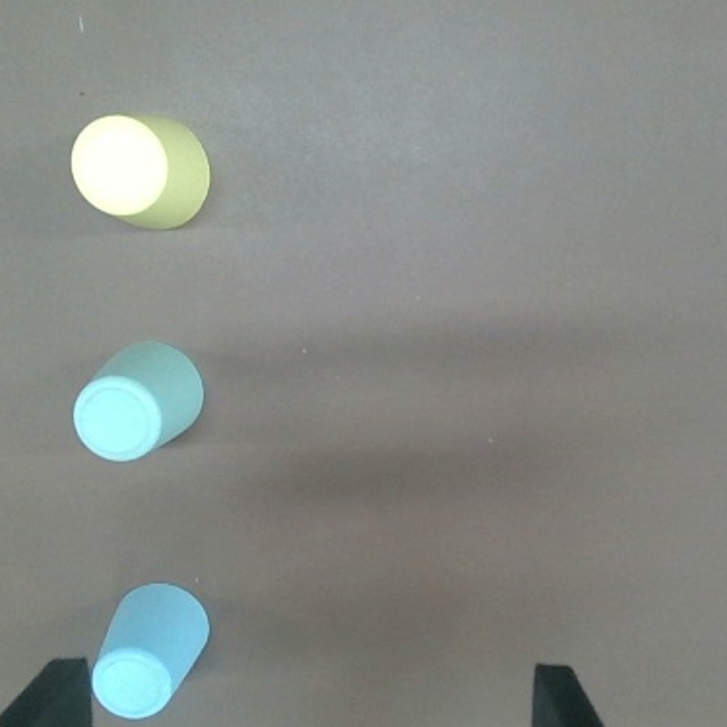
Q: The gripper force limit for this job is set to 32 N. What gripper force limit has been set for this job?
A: 32 N
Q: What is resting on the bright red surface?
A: The surface is grayish-brown, not red; cup-like objects rest on it.
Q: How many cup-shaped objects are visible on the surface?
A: There are three cup-shaped objects on the surface.
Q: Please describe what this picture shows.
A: The picture shows a yellowish, a teal and a light blue cup-like object standing along the left side of a plain surface, with dark gripper fingers at the bottom edge.
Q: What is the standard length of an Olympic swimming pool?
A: An Olympic swimming pool is 50 metres long.
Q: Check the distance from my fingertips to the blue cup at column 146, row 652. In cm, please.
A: 39.7cm
